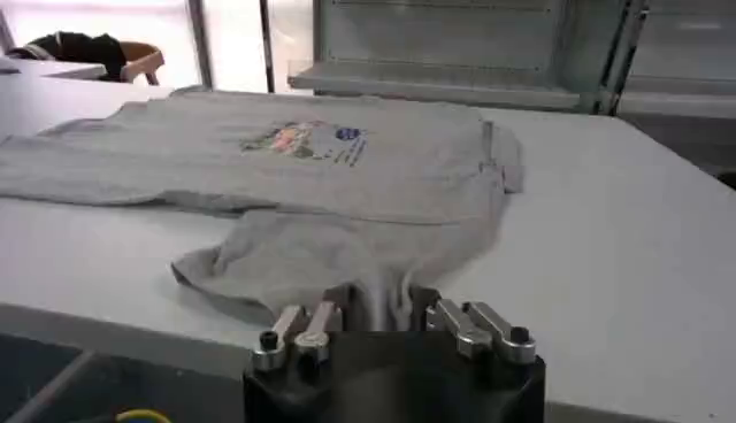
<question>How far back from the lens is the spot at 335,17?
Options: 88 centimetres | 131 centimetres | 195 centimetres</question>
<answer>131 centimetres</answer>
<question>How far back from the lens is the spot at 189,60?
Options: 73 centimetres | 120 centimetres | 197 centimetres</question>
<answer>197 centimetres</answer>
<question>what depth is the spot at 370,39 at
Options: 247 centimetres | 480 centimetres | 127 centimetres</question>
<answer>127 centimetres</answer>
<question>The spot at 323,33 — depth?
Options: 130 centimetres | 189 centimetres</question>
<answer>130 centimetres</answer>
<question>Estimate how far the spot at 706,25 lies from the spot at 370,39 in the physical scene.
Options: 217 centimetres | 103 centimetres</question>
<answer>103 centimetres</answer>
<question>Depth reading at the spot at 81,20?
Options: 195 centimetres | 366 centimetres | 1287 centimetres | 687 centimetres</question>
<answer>195 centimetres</answer>
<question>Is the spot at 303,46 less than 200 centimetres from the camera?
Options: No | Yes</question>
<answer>Yes</answer>
